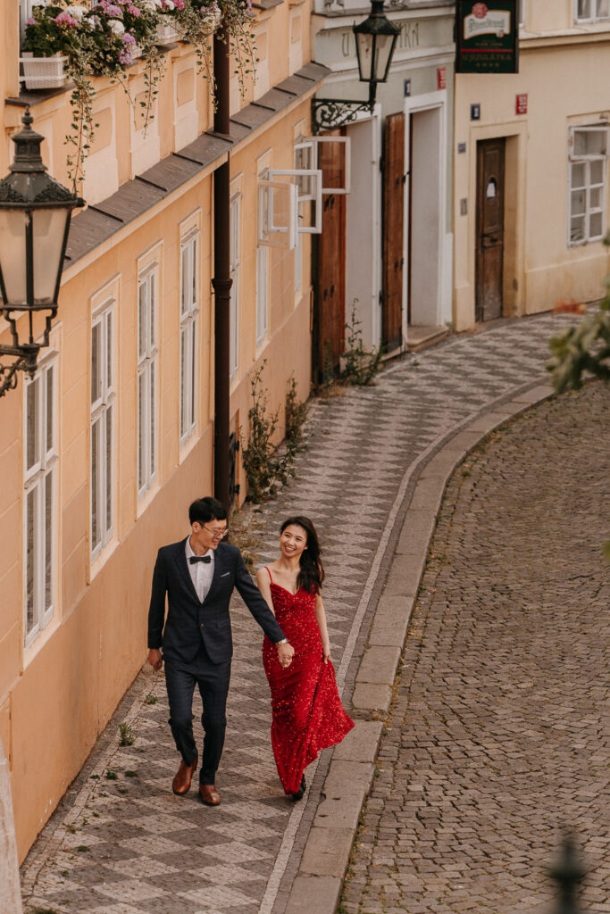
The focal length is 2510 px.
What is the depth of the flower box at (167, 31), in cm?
1467.0
